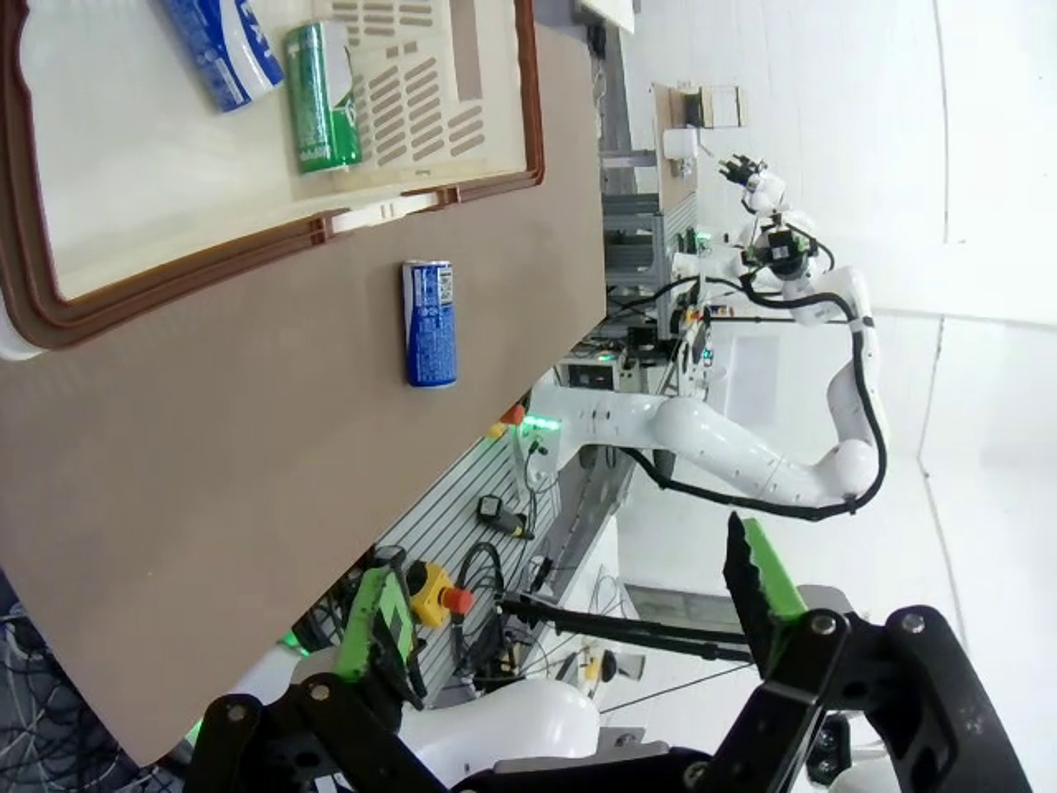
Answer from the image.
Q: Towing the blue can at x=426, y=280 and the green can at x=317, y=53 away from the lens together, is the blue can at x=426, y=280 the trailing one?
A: no
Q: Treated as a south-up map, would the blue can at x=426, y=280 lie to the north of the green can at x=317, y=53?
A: yes
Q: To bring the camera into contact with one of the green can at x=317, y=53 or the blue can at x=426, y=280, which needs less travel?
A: the green can
